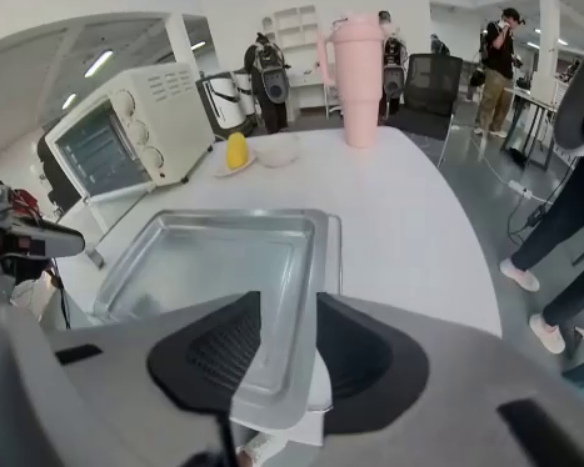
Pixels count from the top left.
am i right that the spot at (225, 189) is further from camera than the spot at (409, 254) Yes.
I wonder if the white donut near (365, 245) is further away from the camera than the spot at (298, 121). I don't see a white donut.
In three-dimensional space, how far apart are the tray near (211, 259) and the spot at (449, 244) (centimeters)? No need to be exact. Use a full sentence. The real-world distance between the tray near (211, 259) and the spot at (449, 244) is approximately 30 cm.
